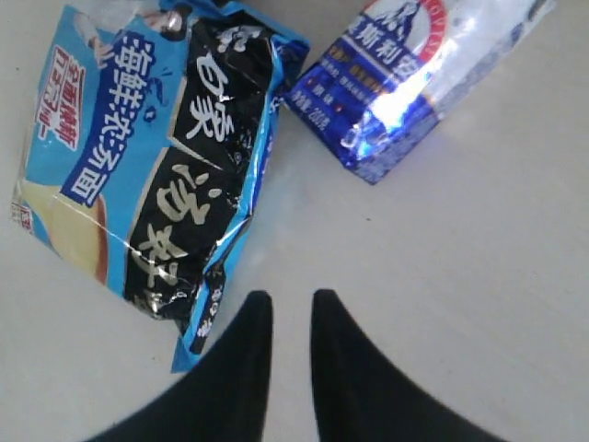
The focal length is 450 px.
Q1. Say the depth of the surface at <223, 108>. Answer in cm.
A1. 19.5 cm, roughly.

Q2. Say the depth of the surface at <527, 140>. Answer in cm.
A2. 18.0 cm, roughly.

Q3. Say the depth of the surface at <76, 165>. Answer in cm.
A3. 22.1 cm, roughly.

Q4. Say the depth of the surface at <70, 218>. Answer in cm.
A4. 22.3 cm, roughly.

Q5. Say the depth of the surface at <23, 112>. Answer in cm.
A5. 31.3 cm, roughly.

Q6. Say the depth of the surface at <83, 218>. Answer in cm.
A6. 21.9 cm, roughly.

